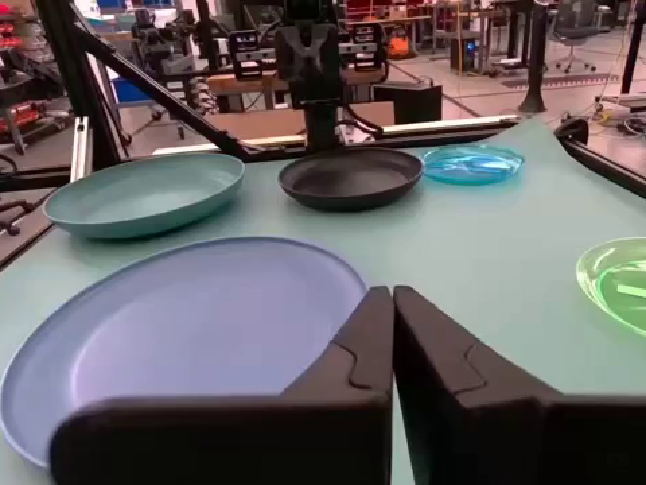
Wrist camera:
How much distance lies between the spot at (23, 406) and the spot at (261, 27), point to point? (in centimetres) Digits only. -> 45.6
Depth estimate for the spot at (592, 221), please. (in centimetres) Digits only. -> 43.9
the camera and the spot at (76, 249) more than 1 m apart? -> No.
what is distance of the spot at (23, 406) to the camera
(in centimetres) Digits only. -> 28.9
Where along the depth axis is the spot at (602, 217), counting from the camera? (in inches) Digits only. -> 17.4
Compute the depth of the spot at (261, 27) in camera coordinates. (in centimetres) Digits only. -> 53.5
